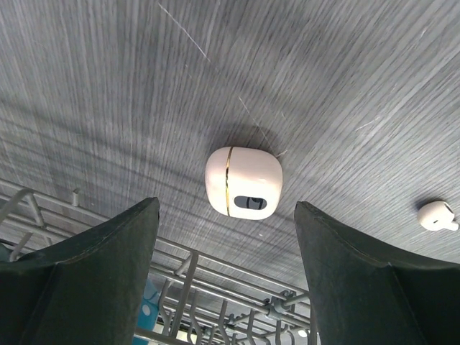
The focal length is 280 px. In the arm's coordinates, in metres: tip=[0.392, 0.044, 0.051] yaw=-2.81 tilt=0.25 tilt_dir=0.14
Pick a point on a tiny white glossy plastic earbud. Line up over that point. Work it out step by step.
Tiny white glossy plastic earbud: pixel (436, 215)
Where the gripper would land: (230, 190)
Error right in the image: about 0.116 m
Error up in the image: about -0.009 m
Image right, in the arm's axes = (cos(yaw), sin(yaw)) = (cos(-2.81), sin(-2.81)) = (-0.946, -0.326)
Image up, in the arm's axes = (-sin(yaw), cos(yaw)) = (0.326, -0.946)
Move = error right * image right + error up * image up = 0.116 * (-0.946, -0.326) + (-0.009) * (0.326, -0.946) = (-0.113, -0.029) m
Target = tip + move = (0.392, 0.044) + (-0.113, -0.029) = (0.279, 0.015) m
Length of the move = sqrt((-0.113)^2 + (-0.029)^2) = 0.117 m
Lined up to begin with (within 0.02 m)? 0.117 >= 0.02, so no
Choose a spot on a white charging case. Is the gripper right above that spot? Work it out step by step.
White charging case: pixel (243, 176)
Where the gripper would land: (230, 190)
Error right in the image: about 0.007 m
Error up in the image: about 0.010 m
Image right, in the arm's axes = (cos(yaw), sin(yaw)) = (cos(-2.81), sin(-2.81)) = (-0.946, -0.326)
Image up, in the arm's axes = (-sin(yaw), cos(yaw)) = (0.326, -0.946)
Move = error right * image right + error up * image up = 0.007 * (-0.946, -0.326) + 0.010 * (0.326, -0.946) = (-0.003, -0.012) m
Target = tip + move = (0.392, 0.044) + (-0.003, -0.012) = (0.389, 0.032) m
Length of the move = sqrt((-0.003)^2 + (-0.012)^2) = 0.012 m
Lined up (within 0.02 m)? 0.012 < 0.02, so yes
